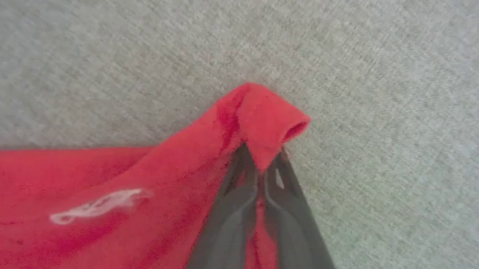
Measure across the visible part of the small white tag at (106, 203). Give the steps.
True size ~ 3.1 cm
Opposite edges: (50, 219), (149, 192)
Apparent size = sqrt((149 - 50)**2 + (219 - 192)**2) = 103 px
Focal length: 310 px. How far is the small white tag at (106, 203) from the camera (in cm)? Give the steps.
Depth = focal length * true size / apparent size = 310 * 3.1 / 103 = 9.3 cm
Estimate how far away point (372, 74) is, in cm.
11.7
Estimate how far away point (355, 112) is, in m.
0.12
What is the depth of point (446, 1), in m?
0.12
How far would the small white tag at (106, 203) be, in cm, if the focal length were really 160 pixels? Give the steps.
Depth = focal length * true size / apparent size = 160 * 3.1 / 103 = 4.8 cm
